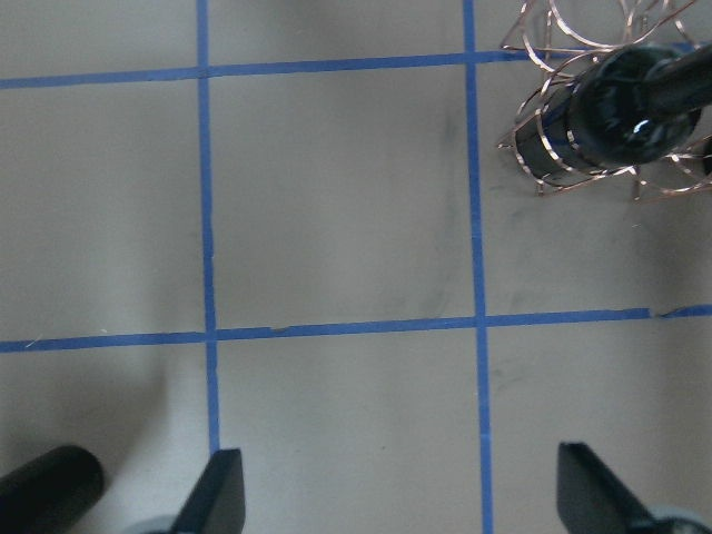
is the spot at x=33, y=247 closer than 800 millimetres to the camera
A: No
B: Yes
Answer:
B: Yes
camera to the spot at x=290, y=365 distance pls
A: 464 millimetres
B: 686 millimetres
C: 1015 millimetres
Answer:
A: 464 millimetres
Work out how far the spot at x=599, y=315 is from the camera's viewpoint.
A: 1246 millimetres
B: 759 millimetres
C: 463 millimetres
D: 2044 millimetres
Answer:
C: 463 millimetres
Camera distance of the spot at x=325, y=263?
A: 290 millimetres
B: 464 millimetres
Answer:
B: 464 millimetres
